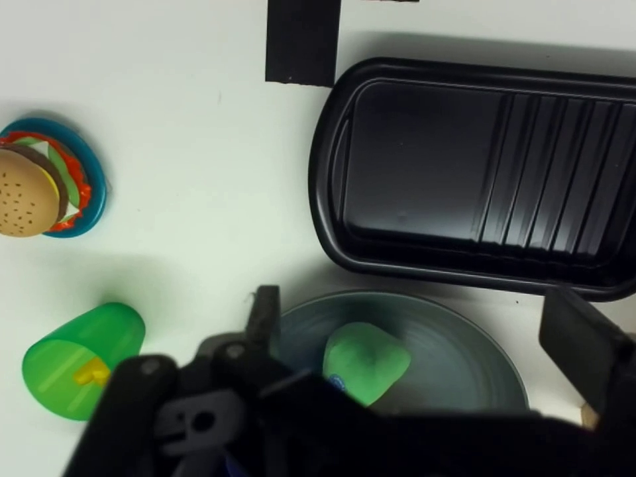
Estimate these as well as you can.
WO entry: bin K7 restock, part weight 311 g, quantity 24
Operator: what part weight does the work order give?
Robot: The work order gives a part weight of 311 g.
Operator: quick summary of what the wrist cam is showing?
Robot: A gripper is over a white surface holding a toy burger on a blue plate, a green cup, a black tray and a grey plate with a green object on it.
Operator: From this vantage point, how far off is the green cup seen at (81, 364)? In centimeters, please.
Robot: approx. 42 centimeters
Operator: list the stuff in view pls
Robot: Toy burger, blue plate, green cup, black tray, grey plate, green object, gripper.
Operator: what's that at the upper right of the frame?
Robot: It's a black tray with ridges across part of its base.
Operator: How far are point (588, 93) and the green cup seen at (81, 364) from each other? In centimeters, please.
Robot: approx. 44 centimeters
